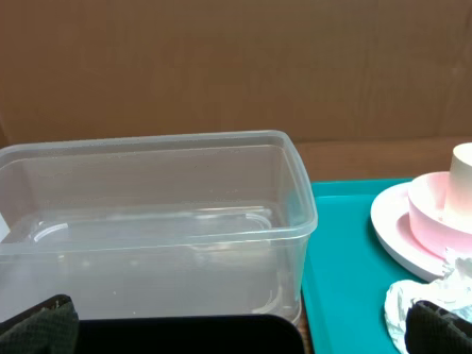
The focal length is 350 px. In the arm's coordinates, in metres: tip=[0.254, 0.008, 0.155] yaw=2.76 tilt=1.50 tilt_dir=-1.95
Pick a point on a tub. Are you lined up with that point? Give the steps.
Tub: at (116, 224)
Going straight down, the gripper lands: below the image
Gap right in the image ≈ -0.156 m
Gap up in the image ≈ 0.274 m
Image right, in the arm's axes = (cos(yaw), sin(yaw)) = (cos(2.76), sin(2.76)) = (-0.928, 0.372)
Image up, in the arm's axes = (-sin(yaw), cos(yaw)) = (-0.372, -0.928)
Move = gap right · image right + gap up · image up = -0.156 · (-0.928, 0.372) + 0.274 · (-0.372, -0.928) = (0.043, -0.312) m
Goal = tip + move = (0.254, 0.008) + (0.043, -0.312) = (0.297, -0.304) m
Length of the move = √(0.043² + (-0.312)²) = 0.315 m
Lined up (within 0.02 m)? 0.315 ≥ 0.02, so no
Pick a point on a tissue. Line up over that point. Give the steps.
Tissue: at (460, 287)
Going straight down, the gripper lands: below the image
Gap right in the image ≈ 0.167 m
Gap up in the image ≈ 0.127 m
Image right, in the arm's axes = (cos(yaw), sin(yaw)) = (cos(2.76), sin(2.76)) = (-0.928, 0.372)
Image up, in the arm's axes = (-sin(yaw), cos(yaw)) = (-0.372, -0.928)
Move = gap right · image right + gap up · image up = 0.167 · (-0.928, 0.372) + 0.127 · (-0.372, -0.928) = (-0.202, -0.056) m
Goal = tip + move = (0.254, 0.008) + (-0.202, -0.056) = (0.052, -0.048) m
Length of the move = √((-0.202)² + (-0.056)²) = 0.210 m
Lined up before moving (within 0.02 m)? 0.210 ≥ 0.02, so no
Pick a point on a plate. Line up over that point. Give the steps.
Plate: at (402, 239)
Going straight down, the gripper lands: below the image
Gap right in the image ≈ 0.161 m
Gap up in the image ≈ 0.217 m
Image right, in the arm's axes = (cos(yaw), sin(yaw)) = (cos(2.76), sin(2.76)) = (-0.928, 0.372)
Image up, in the arm's axes = (-sin(yaw), cos(yaw)) = (-0.372, -0.928)
Move = gap right · image right + gap up · image up = 0.161 · (-0.928, 0.372) + 0.217 · (-0.372, -0.928) = (-0.230, -0.141) m
Goal = tip + move = (0.254, 0.008) + (-0.230, -0.141) = (0.024, -0.133) m
Length of the move = √((-0.230)² + (-0.141)²) = 0.270 m
Lined up before moving (within 0.02 m)? 0.270 ≥ 0.02, so no
